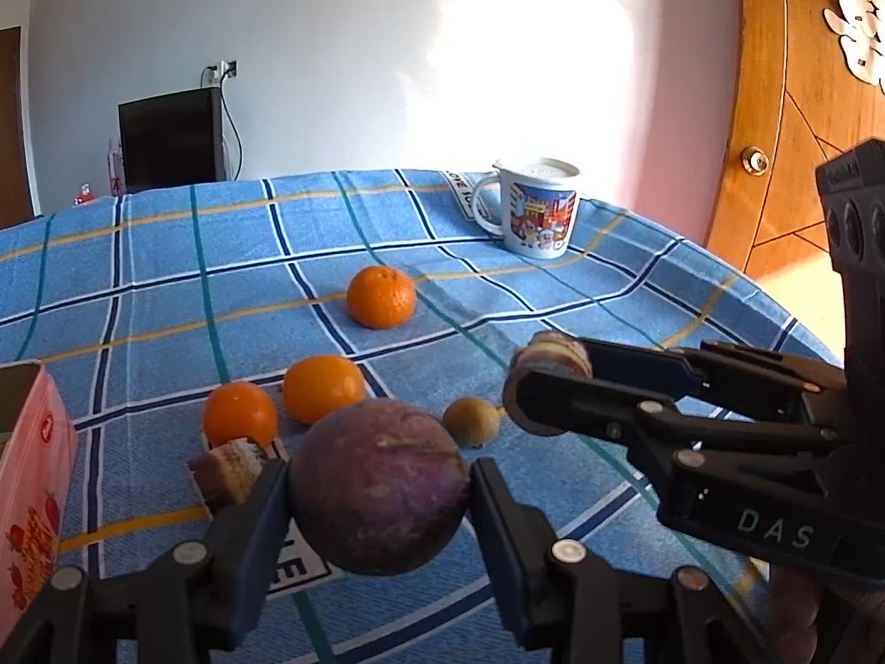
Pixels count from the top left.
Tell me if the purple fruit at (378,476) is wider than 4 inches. nope
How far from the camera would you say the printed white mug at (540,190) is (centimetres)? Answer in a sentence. The distance between the lens and the printed white mug at (540,190) is 38.8 centimetres.
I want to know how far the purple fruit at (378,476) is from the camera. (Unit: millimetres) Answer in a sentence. The purple fruit at (378,476) has a depth from the camera of 96 millimetres.
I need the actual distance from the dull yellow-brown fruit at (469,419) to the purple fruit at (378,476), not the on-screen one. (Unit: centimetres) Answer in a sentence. The distance separating the dull yellow-brown fruit at (469,419) and the purple fruit at (378,476) is roughly 11.0 centimetres.
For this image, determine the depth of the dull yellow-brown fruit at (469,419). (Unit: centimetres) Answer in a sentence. Seen from the camera, the dull yellow-brown fruit at (469,419) lies at a depth of 19.8 centimetres.
